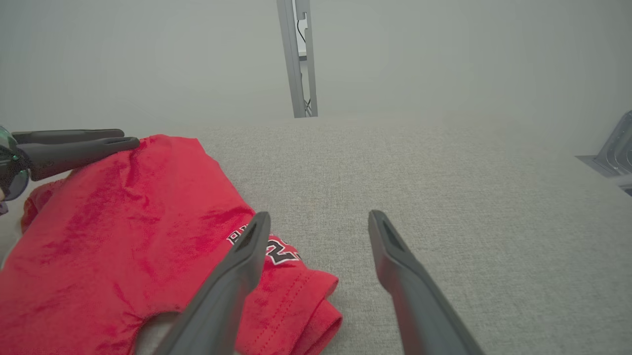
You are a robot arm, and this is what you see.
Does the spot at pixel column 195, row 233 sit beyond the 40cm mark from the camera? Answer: no
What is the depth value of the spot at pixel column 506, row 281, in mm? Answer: 160mm
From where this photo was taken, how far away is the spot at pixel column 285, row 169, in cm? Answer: 26.9cm
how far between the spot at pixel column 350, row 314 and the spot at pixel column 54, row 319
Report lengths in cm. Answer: 18.7cm
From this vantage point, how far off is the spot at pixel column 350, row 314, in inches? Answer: 6.0in
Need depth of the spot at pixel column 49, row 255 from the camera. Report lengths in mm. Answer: 170mm
